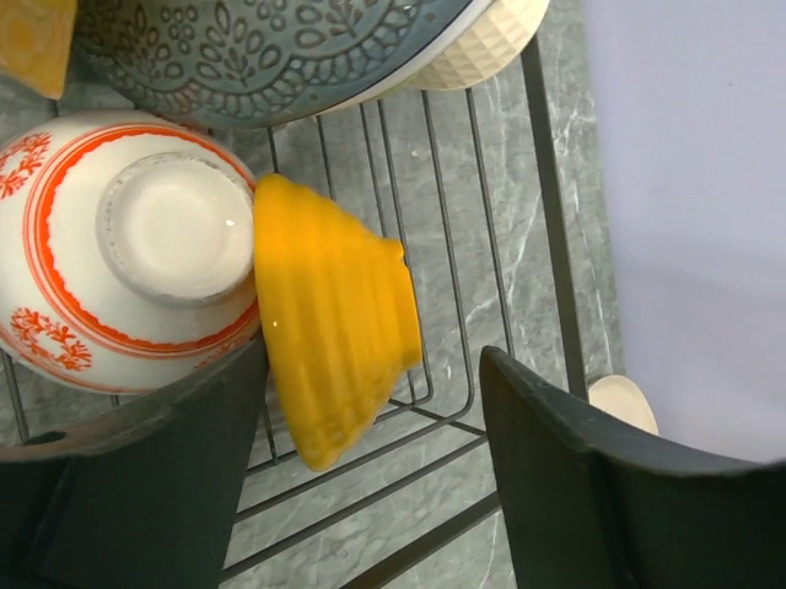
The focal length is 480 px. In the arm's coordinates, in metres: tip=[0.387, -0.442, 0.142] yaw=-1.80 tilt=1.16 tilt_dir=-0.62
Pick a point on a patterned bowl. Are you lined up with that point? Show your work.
Patterned bowl: at (127, 232)
Where the gripper would land if it went straight down: (338, 354)
Offset right in the picture ≈ -0.063 m
Offset up in the picture ≈ 0.034 m
Picture right, in the arm's axes = (cos(yaw), sin(yaw)) = (cos(-1.80), sin(-1.80)) = (-0.227, -0.974)
Picture up, in the arm's axes = (-sin(yaw), cos(yaw)) = (0.974, -0.227)
Move = offset right × picture right + offset up × picture up = -0.063 × (-0.227, -0.974) + 0.034 × (0.974, -0.227) = (0.047, 0.054) m
New position = tip + move = (0.387, -0.442) + (0.047, 0.054) = (0.434, -0.388) m
Length of the move = √(0.047² + 0.054²) = 0.072 m
Lined up (within 0.02 m)? 0.072 ≥ 0.02, so no
